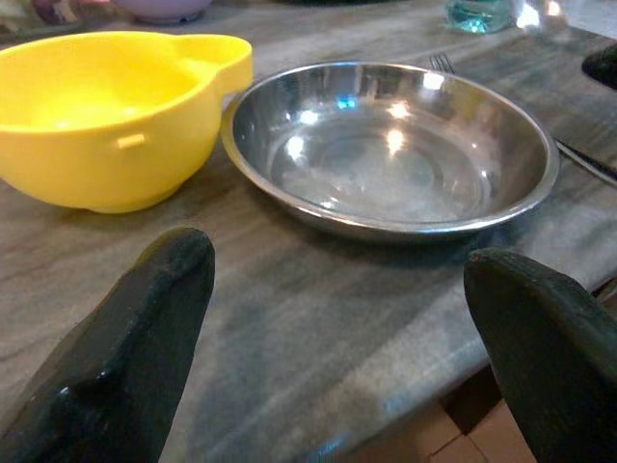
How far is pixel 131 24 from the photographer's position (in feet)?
1.262

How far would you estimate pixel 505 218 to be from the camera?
5.84 inches

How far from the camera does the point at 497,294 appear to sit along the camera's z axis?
8.5 cm

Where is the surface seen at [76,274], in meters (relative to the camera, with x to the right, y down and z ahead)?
(-0.097, 0.017, 0.160)

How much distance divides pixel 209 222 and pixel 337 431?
0.107 metres

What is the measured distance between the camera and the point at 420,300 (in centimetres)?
15.7

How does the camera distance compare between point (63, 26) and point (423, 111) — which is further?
point (63, 26)

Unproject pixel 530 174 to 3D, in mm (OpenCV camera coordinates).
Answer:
(105, -28, 187)

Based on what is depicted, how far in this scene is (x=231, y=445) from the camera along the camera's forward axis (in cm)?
11.7

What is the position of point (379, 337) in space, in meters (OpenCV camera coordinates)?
(0.025, 0.039, 0.145)

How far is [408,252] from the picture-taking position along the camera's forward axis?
175 millimetres

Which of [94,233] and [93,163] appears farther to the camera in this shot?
[94,233]

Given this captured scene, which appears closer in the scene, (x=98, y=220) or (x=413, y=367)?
(x=413, y=367)

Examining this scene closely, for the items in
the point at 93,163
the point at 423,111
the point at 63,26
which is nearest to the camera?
the point at 93,163

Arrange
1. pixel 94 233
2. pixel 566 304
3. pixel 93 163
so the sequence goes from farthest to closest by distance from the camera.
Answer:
pixel 94 233 > pixel 93 163 > pixel 566 304

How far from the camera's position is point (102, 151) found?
14.0cm

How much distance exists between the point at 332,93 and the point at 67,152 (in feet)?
0.514

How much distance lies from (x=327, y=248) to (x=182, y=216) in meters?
0.070

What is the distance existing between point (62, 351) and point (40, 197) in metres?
0.127

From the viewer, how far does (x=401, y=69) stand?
246mm

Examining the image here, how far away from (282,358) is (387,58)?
0.303 m

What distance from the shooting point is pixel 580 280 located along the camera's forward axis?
17.0 cm

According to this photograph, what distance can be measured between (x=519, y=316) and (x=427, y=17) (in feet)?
1.508
